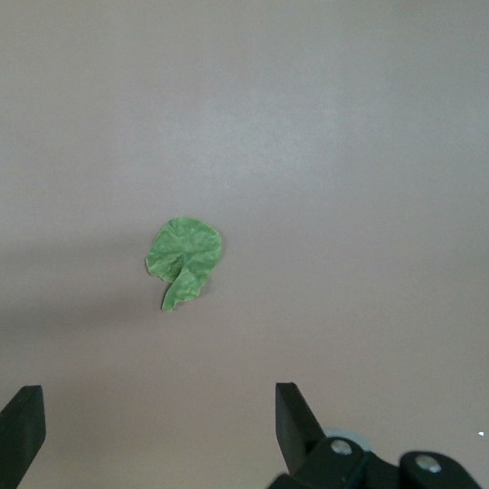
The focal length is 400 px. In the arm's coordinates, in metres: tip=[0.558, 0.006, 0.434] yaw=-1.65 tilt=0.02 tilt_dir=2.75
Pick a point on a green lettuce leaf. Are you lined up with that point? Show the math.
Green lettuce leaf: at (182, 257)
Spot straight below the gripper: (178, 246)
Gap right in the image: about 0.006 m
Gap up in the image: about -0.016 m
Image right, in the arm's axes = (cos(yaw), sin(yaw)) = (cos(-1.65), sin(-1.65)) = (-0.079, -0.997)
Image up, in the arm's axes = (-sin(yaw), cos(yaw)) = (0.997, -0.079)
Move = gap right * image right + gap up * image up = 0.006 * (-0.079, -0.997) + (-0.016) * (0.997, -0.079) = (-0.016, -0.005) m
Target = tip + move = (0.558, 0.006) + (-0.016, -0.005) = (0.542, 0.001) m
Length of the move = sqrt((-0.016)^2 + (-0.005)^2) = 0.017 m
Lined up (within 0.02 m)? 0.017 < 0.02, so yes
